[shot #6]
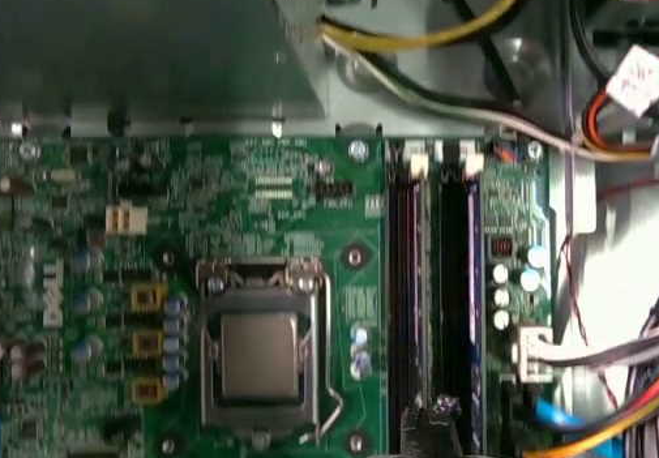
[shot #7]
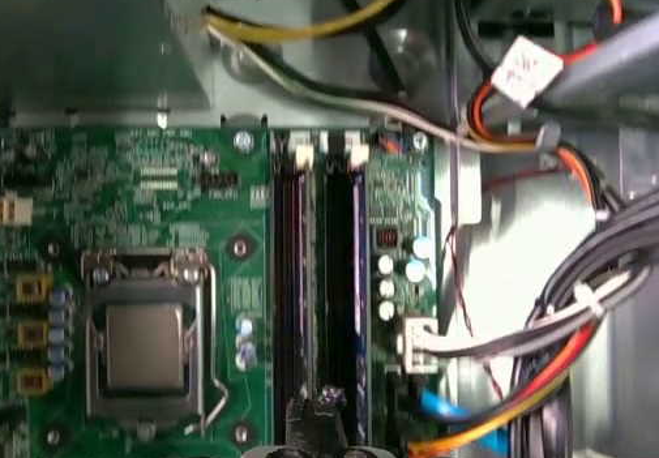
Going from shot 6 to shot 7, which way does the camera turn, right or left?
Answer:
right
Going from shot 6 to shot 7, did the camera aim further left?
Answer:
no
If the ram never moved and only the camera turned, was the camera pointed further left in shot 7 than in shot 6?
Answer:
no
